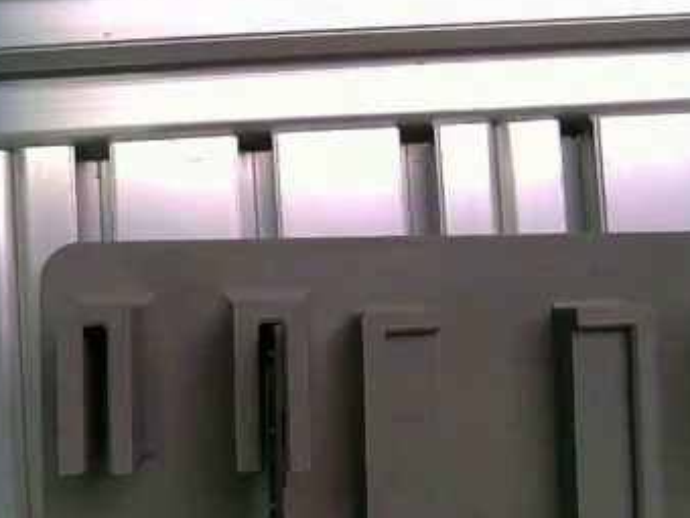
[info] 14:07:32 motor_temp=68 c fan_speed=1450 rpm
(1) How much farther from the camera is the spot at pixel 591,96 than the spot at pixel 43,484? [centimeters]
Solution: About 3.4 cm
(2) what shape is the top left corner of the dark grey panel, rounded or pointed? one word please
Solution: rounded
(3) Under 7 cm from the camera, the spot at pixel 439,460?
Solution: No
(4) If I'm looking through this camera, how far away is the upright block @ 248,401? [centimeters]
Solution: About 17.2 cm
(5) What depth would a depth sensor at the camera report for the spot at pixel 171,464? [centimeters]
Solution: About 18.1 cm
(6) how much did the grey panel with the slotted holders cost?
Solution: can't tell from the photo
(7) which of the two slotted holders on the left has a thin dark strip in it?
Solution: the one on the right
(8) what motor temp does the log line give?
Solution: 68 c
